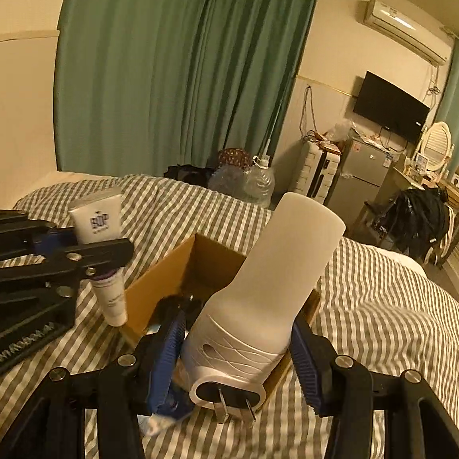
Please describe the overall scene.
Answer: The scene is a bedroom with a checked cover on the bed, where an open box sits beneath a white device with plug prongs held by a gripper. Another black gripper at the left holds a white tube. Green curtains, a suitcase, a small refrigerator, a dark screen and an oval mirror are visible in the background.
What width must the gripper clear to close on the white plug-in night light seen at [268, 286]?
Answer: I'd put it at 3.4 cm.
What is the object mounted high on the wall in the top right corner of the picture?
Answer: An air conditioner
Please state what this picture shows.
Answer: A gripper holds a white plug-in device above an open cardboard box on a bed, while a white tube is held by another gripper at the left.
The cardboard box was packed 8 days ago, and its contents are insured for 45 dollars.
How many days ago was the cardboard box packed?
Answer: 8 days ago
